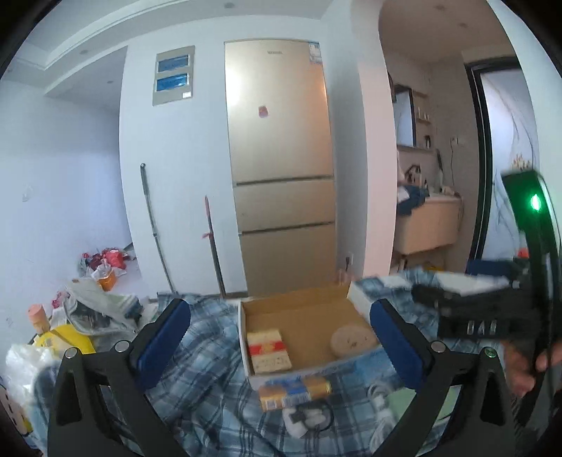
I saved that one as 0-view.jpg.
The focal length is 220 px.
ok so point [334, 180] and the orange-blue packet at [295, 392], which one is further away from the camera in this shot Point [334, 180] is farther.
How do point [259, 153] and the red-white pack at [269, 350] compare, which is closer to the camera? The red-white pack at [269, 350] sits closer.
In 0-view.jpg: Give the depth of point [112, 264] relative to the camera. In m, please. 2.119 m.
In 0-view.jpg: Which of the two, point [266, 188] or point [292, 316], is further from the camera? Point [266, 188].
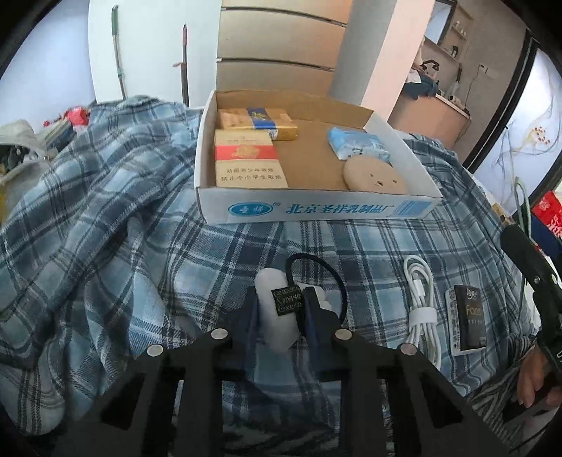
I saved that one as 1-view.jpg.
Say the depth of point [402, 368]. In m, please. 0.053 m from the camera.
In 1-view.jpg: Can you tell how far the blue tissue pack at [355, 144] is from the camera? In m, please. I'd say 0.221 m.
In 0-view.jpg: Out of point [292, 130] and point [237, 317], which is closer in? Point [237, 317].
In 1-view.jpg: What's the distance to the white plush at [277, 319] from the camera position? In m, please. Depth: 0.103 m.
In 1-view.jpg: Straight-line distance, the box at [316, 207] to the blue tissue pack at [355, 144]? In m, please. Close to 0.119 m.
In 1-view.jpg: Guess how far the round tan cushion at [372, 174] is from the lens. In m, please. It's 0.208 m away.
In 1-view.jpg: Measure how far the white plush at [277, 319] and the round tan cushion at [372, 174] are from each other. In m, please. roughly 0.180 m
